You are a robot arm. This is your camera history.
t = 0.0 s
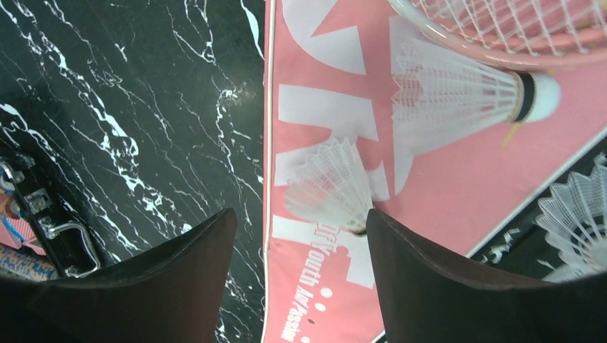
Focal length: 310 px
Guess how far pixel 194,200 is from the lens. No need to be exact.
330 mm.

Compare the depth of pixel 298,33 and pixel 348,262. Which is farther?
Pixel 348,262.

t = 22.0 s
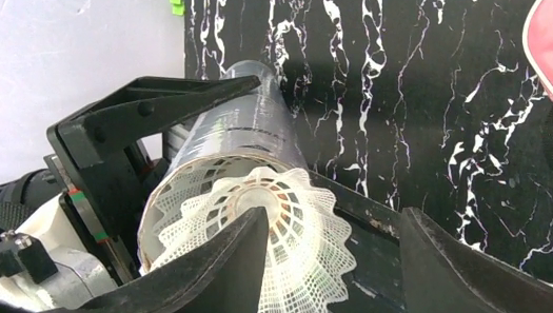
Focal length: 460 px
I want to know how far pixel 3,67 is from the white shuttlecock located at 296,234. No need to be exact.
610 mm.

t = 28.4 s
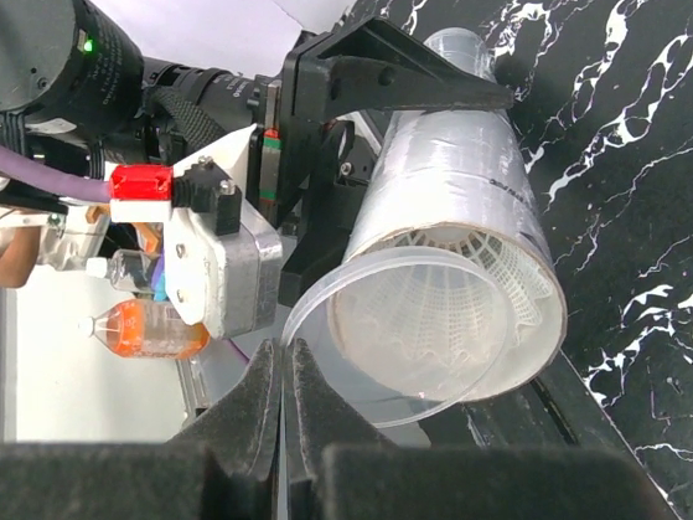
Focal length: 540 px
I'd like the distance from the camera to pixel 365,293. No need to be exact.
176 mm.

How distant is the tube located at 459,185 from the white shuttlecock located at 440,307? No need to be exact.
39 mm.

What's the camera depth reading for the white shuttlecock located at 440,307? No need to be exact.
178 mm.

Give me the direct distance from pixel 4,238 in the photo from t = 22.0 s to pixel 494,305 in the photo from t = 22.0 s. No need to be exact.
187 mm.

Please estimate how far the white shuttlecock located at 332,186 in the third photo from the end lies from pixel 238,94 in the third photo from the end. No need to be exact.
104 mm.

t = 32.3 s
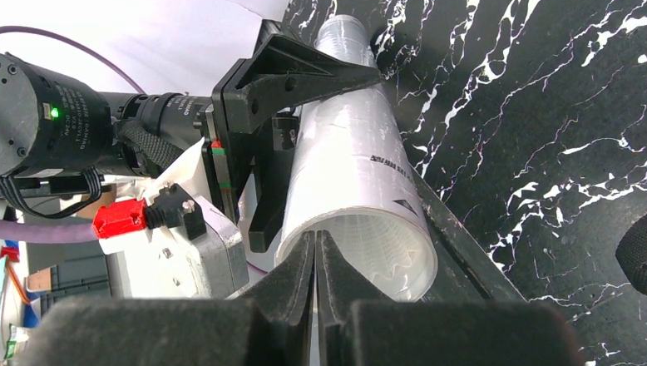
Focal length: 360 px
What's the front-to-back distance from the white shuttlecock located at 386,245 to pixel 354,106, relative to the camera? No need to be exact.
46 mm.

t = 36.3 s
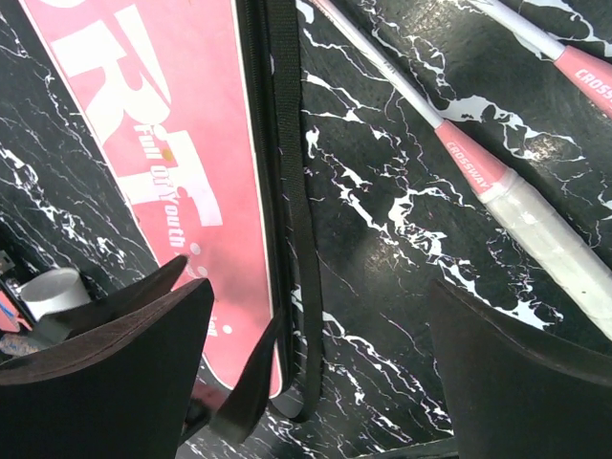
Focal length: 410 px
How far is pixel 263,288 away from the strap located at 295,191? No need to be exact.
103 mm.

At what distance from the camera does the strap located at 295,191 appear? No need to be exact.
315 mm.

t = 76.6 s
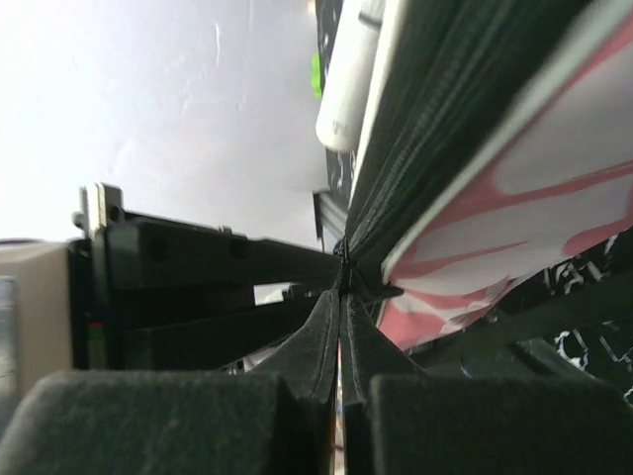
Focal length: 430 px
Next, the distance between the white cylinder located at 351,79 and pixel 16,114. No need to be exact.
490 mm.

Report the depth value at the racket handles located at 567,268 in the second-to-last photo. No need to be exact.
223 mm.

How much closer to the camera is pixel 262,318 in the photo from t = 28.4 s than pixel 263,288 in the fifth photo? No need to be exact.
182 mm.

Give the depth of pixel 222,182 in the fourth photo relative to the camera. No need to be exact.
204 mm.

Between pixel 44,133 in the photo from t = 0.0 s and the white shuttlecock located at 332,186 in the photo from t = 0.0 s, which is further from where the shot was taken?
Pixel 44,133 in the photo from t = 0.0 s.

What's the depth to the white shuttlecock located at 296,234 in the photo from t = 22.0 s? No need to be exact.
174 mm.

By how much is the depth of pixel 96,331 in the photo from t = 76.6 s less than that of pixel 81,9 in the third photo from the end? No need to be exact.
391 mm.

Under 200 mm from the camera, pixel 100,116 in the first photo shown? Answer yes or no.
No.

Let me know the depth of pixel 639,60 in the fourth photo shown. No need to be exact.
254 mm.

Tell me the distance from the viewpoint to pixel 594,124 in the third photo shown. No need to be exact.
414 mm.

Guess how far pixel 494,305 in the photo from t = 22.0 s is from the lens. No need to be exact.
68 mm.

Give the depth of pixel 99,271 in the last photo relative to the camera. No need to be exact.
137 mm.

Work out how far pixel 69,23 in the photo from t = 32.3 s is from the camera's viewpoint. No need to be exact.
534 mm.

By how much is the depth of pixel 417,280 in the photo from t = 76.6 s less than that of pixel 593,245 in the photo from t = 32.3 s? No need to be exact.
105 mm.

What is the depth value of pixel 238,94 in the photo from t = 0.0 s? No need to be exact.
247 mm.

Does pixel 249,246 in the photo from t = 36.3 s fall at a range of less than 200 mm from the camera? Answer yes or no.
No.

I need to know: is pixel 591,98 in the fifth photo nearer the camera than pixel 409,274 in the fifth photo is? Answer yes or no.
Yes.

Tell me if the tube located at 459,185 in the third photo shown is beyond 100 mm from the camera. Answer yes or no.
Yes.

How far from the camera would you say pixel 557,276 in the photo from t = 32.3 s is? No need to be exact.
304 mm.

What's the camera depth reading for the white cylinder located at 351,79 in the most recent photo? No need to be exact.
445 mm.

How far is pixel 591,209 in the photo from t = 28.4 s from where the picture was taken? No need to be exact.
407 mm.

